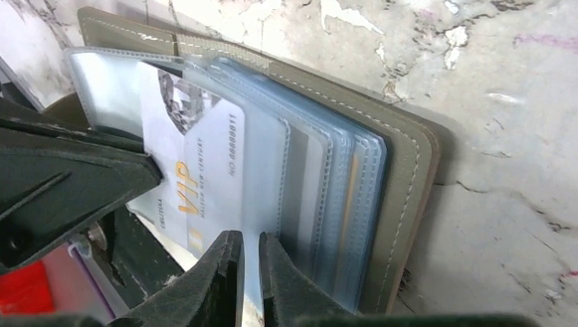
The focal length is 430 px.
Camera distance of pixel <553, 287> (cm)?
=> Estimated at 9.7 cm.
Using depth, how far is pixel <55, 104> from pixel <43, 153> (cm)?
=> About 4.3 cm.
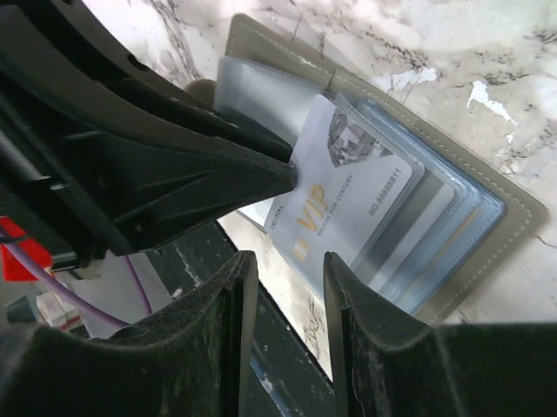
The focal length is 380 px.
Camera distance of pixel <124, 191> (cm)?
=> Estimated at 16.1 cm.
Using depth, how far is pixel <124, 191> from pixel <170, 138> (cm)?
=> About 3.6 cm.
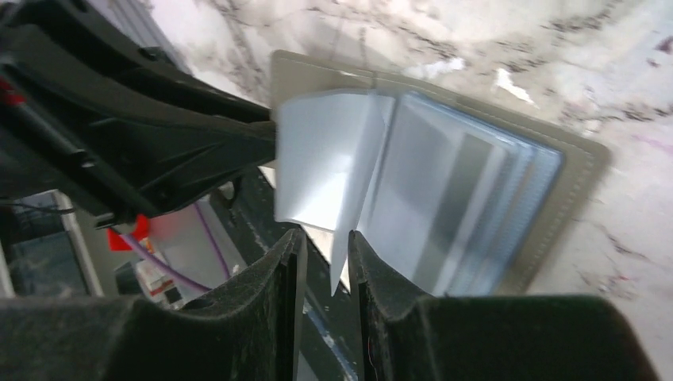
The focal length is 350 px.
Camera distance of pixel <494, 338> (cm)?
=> Estimated at 3.1 cm.
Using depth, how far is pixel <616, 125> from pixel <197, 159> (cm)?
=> About 17.9 cm.
